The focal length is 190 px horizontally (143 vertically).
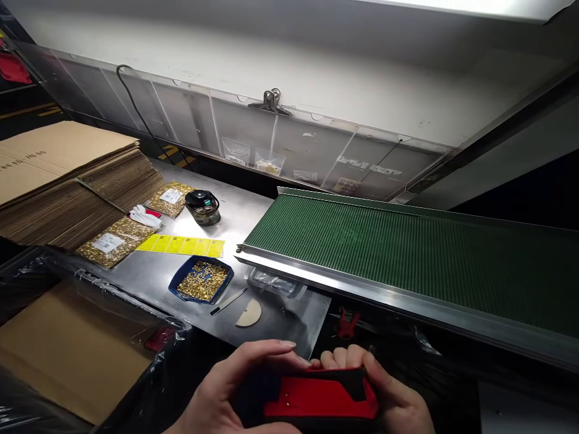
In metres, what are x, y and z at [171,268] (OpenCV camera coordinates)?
(-0.435, 0.248, 0.653)

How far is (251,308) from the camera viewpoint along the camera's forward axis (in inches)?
23.47

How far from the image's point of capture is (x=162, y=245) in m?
0.68

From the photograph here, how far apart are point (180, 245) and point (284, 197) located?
1.545ft

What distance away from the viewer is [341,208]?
65.9cm

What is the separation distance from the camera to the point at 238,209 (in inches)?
33.66

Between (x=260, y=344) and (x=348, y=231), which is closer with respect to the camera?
(x=260, y=344)

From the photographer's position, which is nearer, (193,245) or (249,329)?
(249,329)

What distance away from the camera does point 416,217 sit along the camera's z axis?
0.63 meters

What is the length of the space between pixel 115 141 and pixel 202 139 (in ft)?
0.93

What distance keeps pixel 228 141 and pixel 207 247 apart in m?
0.53

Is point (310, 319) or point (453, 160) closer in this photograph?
point (453, 160)

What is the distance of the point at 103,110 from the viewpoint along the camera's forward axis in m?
0.75

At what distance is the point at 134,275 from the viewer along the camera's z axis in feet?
2.04

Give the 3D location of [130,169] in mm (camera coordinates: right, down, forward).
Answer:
(-589, -235, 640)

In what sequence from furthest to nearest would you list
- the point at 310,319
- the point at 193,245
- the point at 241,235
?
the point at 241,235 → the point at 193,245 → the point at 310,319

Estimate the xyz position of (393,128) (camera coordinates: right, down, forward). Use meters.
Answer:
(0.238, -0.275, 0.482)

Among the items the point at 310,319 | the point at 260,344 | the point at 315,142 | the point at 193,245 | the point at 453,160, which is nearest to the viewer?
the point at 260,344

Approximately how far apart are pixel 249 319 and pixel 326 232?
1.410ft

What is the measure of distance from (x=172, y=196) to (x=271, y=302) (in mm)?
696

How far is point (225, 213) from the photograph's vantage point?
839mm

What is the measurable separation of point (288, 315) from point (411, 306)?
1.192 feet

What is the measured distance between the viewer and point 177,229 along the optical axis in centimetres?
127.3
